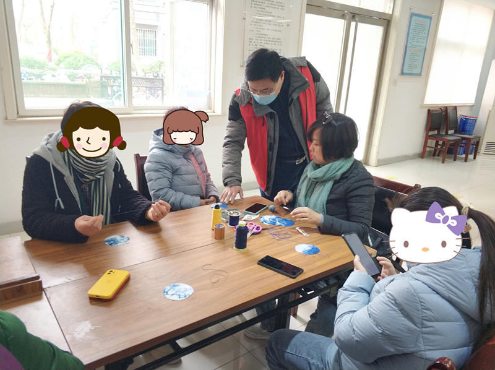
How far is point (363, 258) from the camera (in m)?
1.36
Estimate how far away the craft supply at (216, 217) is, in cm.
175.6
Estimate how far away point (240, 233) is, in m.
1.54
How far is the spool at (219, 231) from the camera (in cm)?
169.3
